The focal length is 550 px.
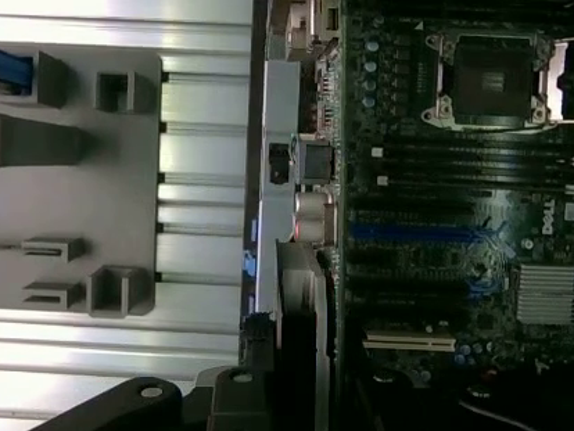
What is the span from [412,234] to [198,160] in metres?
0.173

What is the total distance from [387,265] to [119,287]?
0.666 feet

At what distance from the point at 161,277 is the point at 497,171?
10.66 inches

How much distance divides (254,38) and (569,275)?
294mm

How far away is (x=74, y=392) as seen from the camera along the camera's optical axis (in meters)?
0.447

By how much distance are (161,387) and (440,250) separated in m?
0.342

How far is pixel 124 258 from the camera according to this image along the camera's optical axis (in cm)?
42.9

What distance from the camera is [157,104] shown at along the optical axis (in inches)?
16.40

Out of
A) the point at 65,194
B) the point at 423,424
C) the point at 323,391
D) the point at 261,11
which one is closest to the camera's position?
the point at 423,424

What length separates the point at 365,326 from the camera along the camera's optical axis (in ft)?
1.384

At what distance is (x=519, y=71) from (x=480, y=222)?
0.378 ft

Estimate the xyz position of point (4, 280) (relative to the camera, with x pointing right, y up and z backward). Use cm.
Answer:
(-22.4, -5.2, -42.9)

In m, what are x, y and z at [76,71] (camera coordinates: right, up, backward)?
(-0.164, 0.112, -0.414)

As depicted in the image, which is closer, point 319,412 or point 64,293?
point 319,412

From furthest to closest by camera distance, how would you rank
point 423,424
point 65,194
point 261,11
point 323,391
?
point 65,194, point 261,11, point 323,391, point 423,424

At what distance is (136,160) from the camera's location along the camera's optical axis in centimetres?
42.1

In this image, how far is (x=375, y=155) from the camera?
38.9cm

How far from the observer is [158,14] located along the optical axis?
412 millimetres

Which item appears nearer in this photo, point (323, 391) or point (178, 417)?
point (178, 417)

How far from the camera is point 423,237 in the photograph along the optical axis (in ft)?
1.355

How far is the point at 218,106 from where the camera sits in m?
0.420

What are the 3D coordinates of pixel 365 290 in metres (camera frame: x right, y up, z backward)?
(0.059, -0.056, -0.419)

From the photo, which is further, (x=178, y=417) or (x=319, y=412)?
(x=319, y=412)
